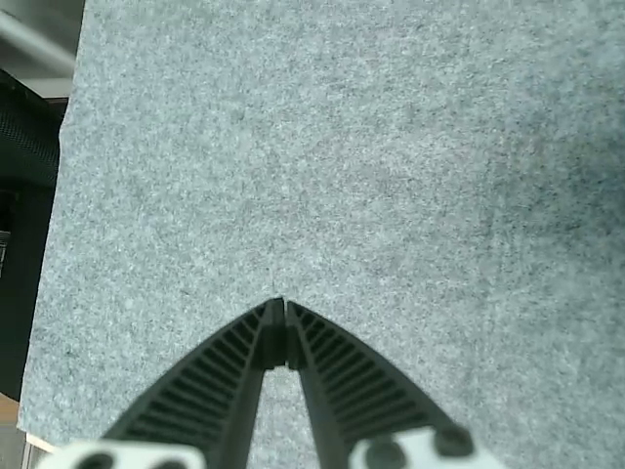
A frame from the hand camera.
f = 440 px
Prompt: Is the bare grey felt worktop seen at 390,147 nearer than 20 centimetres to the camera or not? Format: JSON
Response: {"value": false}

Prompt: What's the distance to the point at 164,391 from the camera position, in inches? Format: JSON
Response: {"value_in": 3.7}

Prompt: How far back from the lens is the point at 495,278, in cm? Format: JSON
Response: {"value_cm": 25.8}

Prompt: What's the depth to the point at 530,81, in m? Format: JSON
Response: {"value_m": 0.248}

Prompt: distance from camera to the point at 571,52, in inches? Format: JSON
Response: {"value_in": 9.6}

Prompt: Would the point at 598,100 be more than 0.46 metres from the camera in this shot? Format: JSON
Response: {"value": false}

